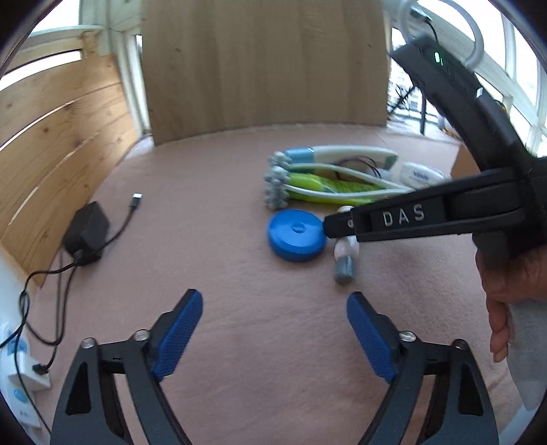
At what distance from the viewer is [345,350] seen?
0.366 ft

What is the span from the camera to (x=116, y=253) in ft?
0.563

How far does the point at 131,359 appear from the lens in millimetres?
50

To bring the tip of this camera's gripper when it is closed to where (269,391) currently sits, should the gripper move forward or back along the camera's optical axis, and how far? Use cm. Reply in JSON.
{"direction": "back", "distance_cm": 3.4}

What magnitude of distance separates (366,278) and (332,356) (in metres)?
0.065

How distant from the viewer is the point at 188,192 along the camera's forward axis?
234 mm

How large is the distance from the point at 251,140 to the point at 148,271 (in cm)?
26.7

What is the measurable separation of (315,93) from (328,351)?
456mm

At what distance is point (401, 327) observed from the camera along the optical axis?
0.379 ft

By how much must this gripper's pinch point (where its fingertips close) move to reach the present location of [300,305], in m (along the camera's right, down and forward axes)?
(0.018, 0.014, 0.005)

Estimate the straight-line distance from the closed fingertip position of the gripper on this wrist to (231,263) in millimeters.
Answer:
47

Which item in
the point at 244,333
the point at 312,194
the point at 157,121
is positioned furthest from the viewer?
the point at 157,121

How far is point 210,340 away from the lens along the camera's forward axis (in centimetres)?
11.9

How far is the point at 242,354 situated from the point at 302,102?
451 mm

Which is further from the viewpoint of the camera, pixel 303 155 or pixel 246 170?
pixel 246 170

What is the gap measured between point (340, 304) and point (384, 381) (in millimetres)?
63

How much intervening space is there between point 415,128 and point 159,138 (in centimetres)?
65.3

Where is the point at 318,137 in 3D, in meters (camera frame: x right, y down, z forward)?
(0.076, -0.166, 0.334)

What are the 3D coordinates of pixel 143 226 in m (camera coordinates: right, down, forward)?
(-0.142, -0.007, 0.197)

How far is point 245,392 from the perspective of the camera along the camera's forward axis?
9.6 centimetres

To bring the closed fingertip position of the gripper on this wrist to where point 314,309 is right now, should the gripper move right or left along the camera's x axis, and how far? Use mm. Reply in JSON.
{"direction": "right", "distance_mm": 27}

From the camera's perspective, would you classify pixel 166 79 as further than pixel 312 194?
Yes

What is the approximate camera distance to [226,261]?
0.163 meters

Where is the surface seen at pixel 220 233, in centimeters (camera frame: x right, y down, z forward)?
(-4.9, 0.1, 18.4)

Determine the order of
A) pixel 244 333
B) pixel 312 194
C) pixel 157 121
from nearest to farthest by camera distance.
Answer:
pixel 244 333, pixel 312 194, pixel 157 121

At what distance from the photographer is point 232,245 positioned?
0.175m
